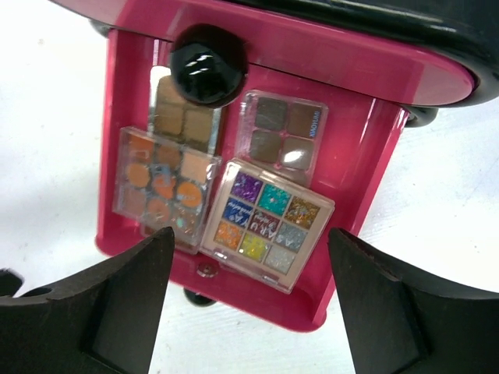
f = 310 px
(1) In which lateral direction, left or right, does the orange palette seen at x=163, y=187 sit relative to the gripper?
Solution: left
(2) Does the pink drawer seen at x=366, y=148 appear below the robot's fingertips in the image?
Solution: no
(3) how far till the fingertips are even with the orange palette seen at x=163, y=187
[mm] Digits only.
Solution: 61
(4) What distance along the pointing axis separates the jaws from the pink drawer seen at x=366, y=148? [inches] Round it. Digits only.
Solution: 2
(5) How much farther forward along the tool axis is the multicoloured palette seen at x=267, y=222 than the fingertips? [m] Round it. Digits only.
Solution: 0.04
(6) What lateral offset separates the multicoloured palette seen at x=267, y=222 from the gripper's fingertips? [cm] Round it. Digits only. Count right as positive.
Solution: +1
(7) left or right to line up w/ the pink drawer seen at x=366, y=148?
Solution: right
